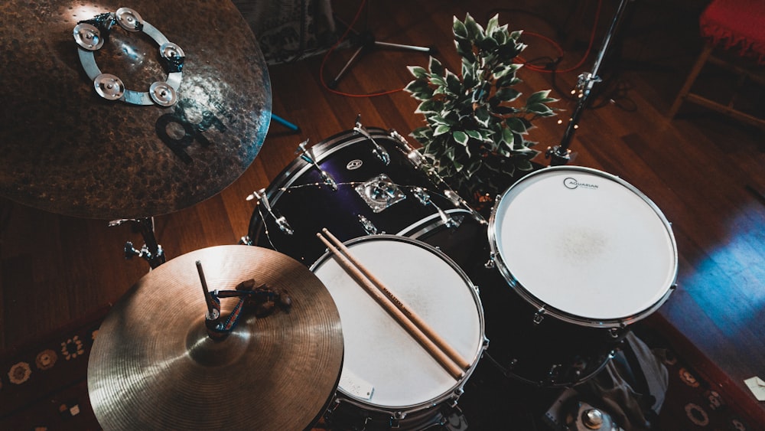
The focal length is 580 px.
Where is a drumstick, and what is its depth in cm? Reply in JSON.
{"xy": [402, 306], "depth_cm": 115.2}
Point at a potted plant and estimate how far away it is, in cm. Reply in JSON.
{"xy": [477, 112], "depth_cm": 153.4}
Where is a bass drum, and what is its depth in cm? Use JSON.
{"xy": [350, 195], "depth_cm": 135.6}
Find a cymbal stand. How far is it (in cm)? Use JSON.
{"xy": [148, 239], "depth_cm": 118.6}
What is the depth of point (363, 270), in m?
1.202
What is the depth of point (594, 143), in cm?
216.2
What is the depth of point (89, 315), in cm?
164.0
